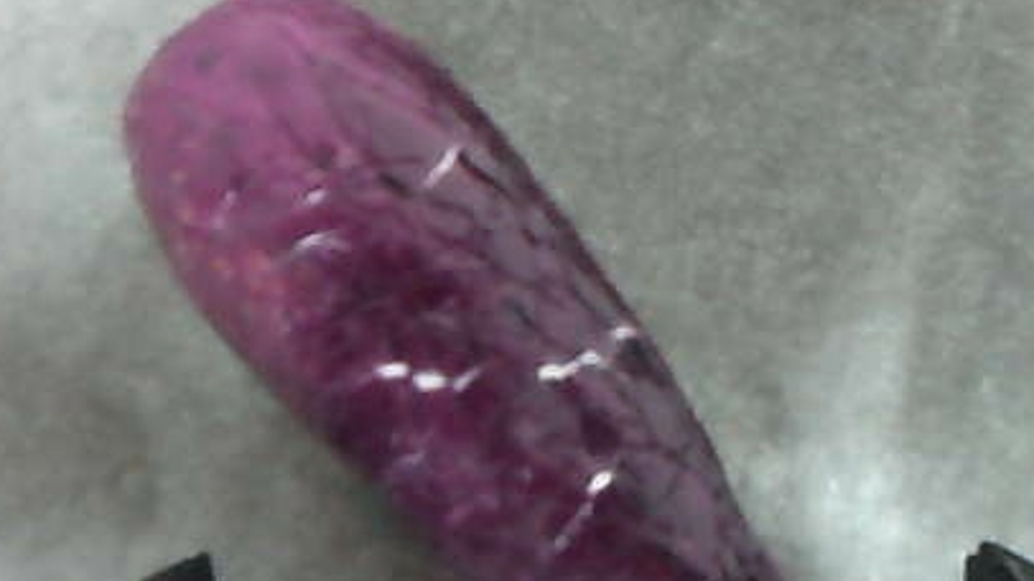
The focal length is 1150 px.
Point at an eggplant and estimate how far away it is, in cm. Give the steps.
Pixel: (502, 454)
Opposite edges: (469, 569), (682, 395)
Apparent size = sqrt((682 - 469)^2 + (569 - 395)^2) = 275 px
Physical size ≈ 3.1 cm
Distance from the camera = focal length * physical size / apparent size = 1150 * 3.1 / 275 = 13.0 cm
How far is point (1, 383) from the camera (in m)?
0.144
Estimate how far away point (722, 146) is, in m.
0.172
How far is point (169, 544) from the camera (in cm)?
14.8
